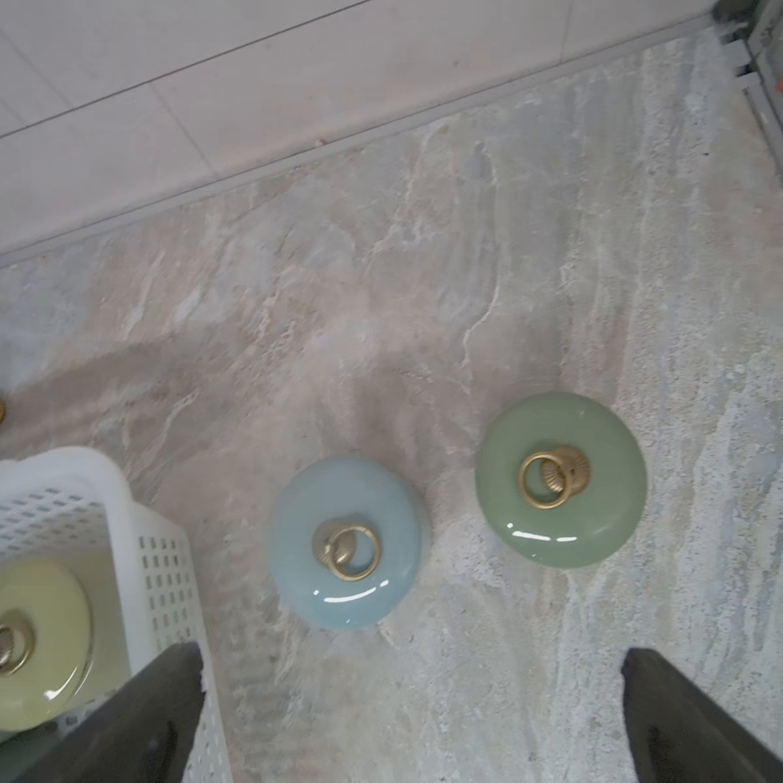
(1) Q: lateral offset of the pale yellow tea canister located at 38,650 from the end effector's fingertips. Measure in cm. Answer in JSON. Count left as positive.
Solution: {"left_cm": 18.9}
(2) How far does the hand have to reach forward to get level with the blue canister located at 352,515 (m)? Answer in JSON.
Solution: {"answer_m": 0.111}
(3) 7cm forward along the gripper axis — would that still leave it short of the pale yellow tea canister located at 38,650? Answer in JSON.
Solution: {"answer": true}
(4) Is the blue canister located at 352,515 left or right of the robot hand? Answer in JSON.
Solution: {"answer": "left"}
